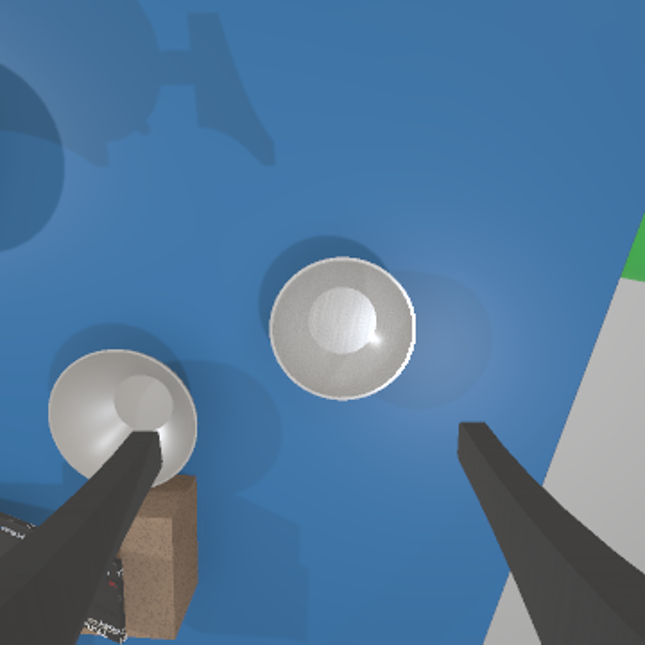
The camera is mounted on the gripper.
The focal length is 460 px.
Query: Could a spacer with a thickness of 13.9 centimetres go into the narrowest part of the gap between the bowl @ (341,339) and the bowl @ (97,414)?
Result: No.
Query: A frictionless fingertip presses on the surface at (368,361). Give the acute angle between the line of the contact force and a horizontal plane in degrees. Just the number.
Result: 45
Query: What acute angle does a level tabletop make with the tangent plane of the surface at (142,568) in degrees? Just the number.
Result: 0
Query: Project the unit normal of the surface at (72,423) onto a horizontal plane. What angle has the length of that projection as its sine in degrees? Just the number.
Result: 54
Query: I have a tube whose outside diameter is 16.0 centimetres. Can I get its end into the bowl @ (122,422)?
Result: No.
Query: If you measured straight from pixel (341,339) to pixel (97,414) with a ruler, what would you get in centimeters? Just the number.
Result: 18.9
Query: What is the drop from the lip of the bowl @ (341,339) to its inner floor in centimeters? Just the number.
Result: 3.2
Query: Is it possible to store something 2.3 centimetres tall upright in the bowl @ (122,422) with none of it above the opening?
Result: Yes.
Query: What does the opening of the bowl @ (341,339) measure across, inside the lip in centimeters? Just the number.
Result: 9.1
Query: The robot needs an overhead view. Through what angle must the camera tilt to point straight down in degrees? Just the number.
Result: 12
